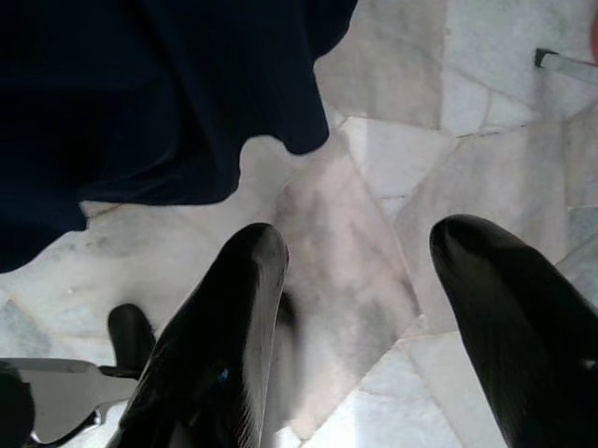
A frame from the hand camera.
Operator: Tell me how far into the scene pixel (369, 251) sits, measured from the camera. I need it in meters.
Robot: 0.646 m.
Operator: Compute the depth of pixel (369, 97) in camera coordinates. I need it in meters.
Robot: 0.649 m.
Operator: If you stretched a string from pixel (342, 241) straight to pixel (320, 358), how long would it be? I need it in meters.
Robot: 0.207 m.
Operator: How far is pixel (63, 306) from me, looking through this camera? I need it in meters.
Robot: 0.663 m.
